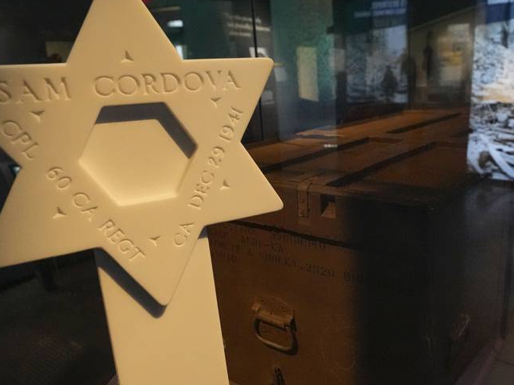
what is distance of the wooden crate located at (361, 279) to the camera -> 1.053 m
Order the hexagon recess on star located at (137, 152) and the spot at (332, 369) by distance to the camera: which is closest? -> the hexagon recess on star located at (137, 152)
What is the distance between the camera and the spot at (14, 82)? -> 0.549 m
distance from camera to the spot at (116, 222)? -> 0.608 m
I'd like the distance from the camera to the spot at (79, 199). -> 0.591 m
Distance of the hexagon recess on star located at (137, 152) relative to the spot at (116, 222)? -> 0.084 m
